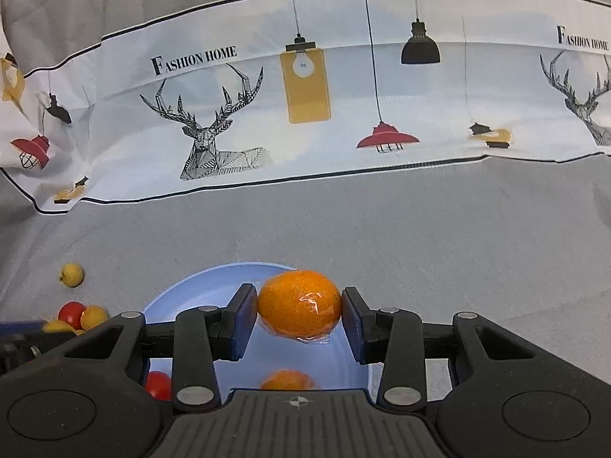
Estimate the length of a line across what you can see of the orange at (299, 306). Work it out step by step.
Physical span ≈ 2.8 cm
Endpoints: (299, 270), (299, 338)
Span in the image = 338 − 270 = 68 px
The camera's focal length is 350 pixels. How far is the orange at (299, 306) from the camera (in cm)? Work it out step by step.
Distance = focal length × physical span / span in the image = 350 × 2.8 / 68 = 14.4 cm
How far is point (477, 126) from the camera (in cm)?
44.1
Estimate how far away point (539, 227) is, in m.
0.299
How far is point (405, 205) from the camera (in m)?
0.355
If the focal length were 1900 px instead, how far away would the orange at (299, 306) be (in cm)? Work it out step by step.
Distance = focal length × physical span / span in the image = 1900 × 2.8 / 68 = 78.2 cm
